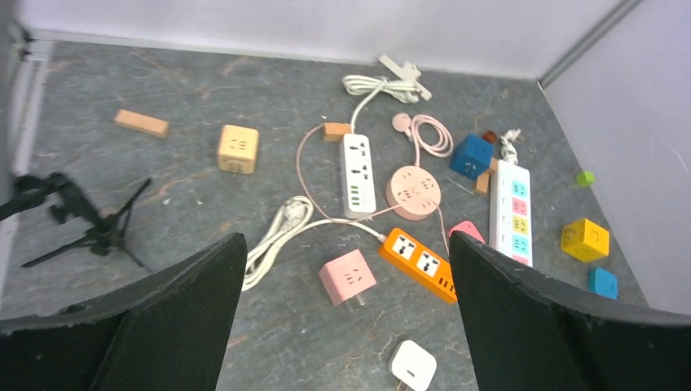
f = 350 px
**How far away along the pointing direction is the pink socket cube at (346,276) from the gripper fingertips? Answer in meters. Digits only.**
0.155

